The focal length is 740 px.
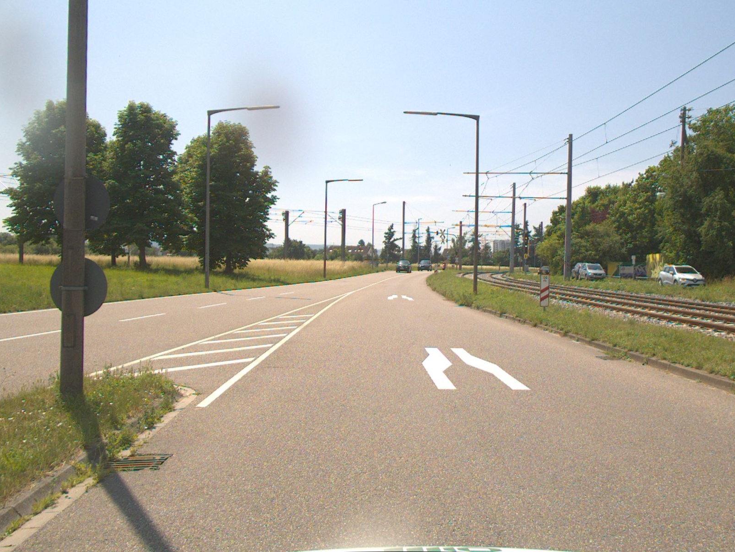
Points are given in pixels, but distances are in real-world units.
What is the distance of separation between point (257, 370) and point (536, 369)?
14.5 feet

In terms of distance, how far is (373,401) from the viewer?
8771mm

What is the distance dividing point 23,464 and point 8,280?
31.6 metres

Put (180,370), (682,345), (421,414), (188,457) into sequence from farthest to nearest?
(682,345), (180,370), (421,414), (188,457)

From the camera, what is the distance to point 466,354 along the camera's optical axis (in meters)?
13.6

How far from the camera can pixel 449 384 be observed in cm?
1018

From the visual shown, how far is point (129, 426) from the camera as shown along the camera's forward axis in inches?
267

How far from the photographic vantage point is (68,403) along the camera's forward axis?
23.7 ft

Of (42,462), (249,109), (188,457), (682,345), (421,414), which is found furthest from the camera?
(249,109)

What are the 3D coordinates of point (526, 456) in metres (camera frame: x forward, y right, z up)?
(6.16, 1.33, -1.44)

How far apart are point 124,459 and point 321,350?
7778 millimetres

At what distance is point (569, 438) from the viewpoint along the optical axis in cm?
691

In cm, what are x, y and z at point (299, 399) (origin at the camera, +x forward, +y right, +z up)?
(889, -81, -139)

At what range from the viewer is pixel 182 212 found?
52.2m

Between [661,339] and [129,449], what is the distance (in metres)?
10.7

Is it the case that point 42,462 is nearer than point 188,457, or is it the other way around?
point 42,462

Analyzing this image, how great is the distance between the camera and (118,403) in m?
7.49

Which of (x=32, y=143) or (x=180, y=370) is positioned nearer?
(x=180, y=370)

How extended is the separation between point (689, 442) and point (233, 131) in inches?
1984

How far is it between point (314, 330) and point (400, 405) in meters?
9.96

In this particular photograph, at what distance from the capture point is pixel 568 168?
5209 cm

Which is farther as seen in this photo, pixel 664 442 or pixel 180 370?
pixel 180 370

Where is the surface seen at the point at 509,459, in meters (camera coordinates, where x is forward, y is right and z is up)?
(6.16, 1.18, -1.46)
